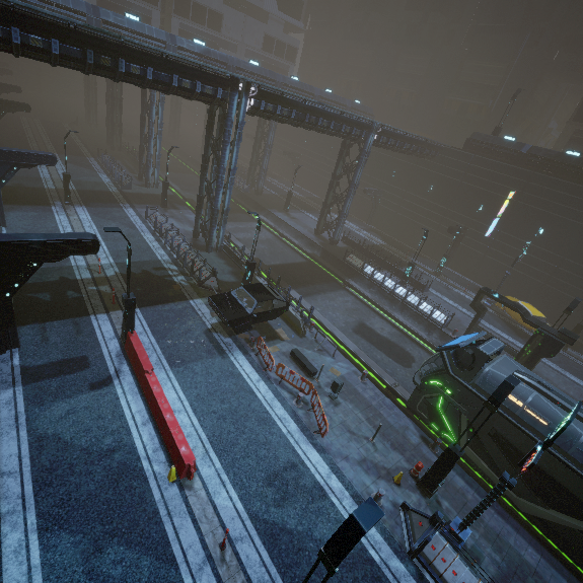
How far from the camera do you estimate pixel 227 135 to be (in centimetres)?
2078

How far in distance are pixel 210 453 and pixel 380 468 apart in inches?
263

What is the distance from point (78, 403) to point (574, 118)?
55883mm

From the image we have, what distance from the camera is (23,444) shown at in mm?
10557

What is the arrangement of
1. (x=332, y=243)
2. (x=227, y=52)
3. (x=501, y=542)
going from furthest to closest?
(x=227, y=52) → (x=332, y=243) → (x=501, y=542)

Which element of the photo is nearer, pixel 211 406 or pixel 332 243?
pixel 211 406

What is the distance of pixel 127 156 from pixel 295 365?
40.2 m

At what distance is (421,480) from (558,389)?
15.2 meters

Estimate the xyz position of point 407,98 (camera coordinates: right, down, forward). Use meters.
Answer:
(19.37, -32.31, 53.09)

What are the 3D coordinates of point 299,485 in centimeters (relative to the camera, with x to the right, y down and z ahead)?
(30, 684, 1174)

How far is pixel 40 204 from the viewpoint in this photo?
975 inches

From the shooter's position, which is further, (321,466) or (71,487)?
(321,466)

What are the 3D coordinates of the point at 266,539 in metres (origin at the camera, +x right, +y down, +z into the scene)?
(-0.76, 7.49, 10.08)

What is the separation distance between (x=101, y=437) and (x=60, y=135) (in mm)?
47914

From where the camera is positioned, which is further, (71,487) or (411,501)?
(411,501)

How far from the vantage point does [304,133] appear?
52.7 meters

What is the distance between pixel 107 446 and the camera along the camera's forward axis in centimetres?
1116

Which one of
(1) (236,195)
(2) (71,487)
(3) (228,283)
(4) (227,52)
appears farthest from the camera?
(4) (227,52)

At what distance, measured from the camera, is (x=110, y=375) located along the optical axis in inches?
532

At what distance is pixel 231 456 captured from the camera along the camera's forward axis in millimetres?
11968

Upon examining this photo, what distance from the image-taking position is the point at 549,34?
1536 inches

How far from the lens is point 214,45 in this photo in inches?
2055

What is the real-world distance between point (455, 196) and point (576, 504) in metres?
31.8
